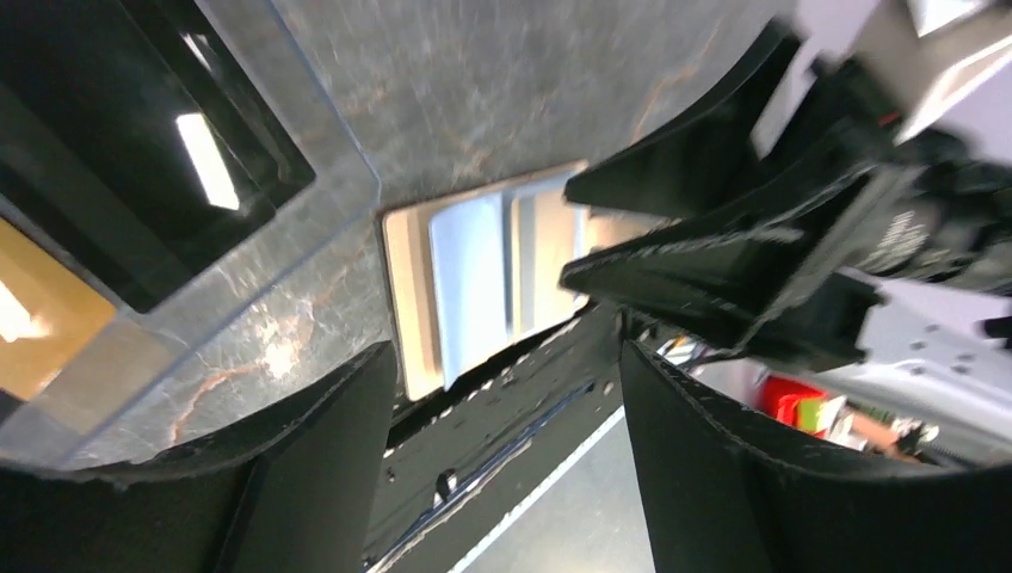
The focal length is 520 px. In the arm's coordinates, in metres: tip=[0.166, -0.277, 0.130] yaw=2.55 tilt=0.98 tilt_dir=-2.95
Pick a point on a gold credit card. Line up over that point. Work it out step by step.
Gold credit card: at (54, 310)
Spot straight below the gripper: (315, 283)
Offset right in the picture: about -0.087 m
Offset up in the picture: about 0.008 m (as if seen from straight overhead; perspective puts the point's pixel below the landing spot)
Picture right, in the arm's axes = (cos(yaw), sin(yaw)) = (cos(2.55), sin(2.55)) = (-0.830, 0.558)
Picture up, in the arm's axes = (-sin(yaw), cos(yaw)) = (-0.558, -0.830)
Move = offset right * picture right + offset up * picture up = -0.087 * (-0.830, 0.558) + 0.008 * (-0.558, -0.830) = (0.068, -0.055) m
Target = tip + move = (0.166, -0.277) + (0.068, -0.055) = (0.234, -0.332) m
Length of the move = sqrt(0.068^2 + (-0.055)^2) = 0.087 m
Lined up to begin with (within 0.02 m)? 0.087 >= 0.02, so no
